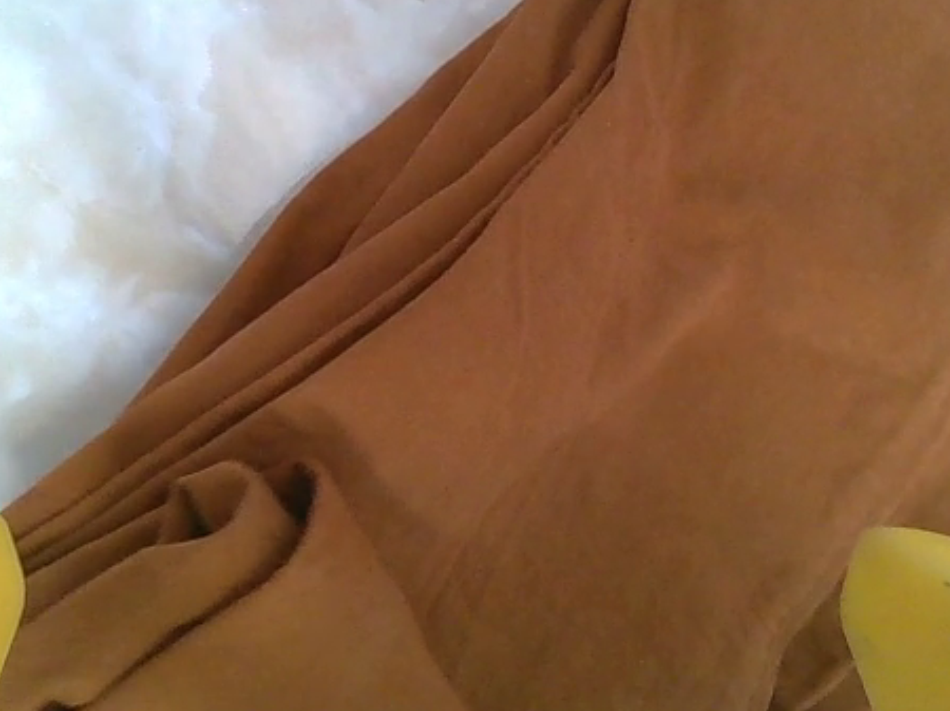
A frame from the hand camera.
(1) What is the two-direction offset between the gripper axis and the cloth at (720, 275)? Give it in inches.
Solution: Right by 3.5 in and down by 1.8 in
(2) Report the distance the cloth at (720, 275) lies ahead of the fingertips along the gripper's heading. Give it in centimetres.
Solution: Roughly 16.2 cm
